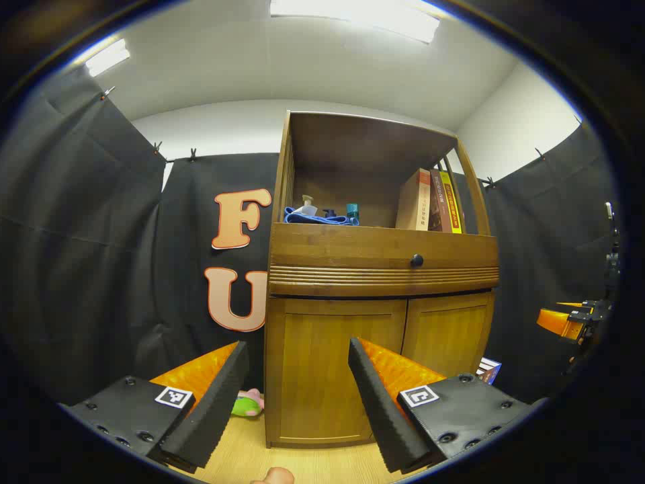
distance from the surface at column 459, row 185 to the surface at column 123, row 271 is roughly 176.1 cm
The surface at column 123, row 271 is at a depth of 57.1 cm.
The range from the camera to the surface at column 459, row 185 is 105.9 cm.
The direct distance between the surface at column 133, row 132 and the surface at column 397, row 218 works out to 129.9 cm.
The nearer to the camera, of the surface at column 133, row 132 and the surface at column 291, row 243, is the surface at column 291, row 243.
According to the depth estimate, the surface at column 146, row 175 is 75.1 cm from the camera.
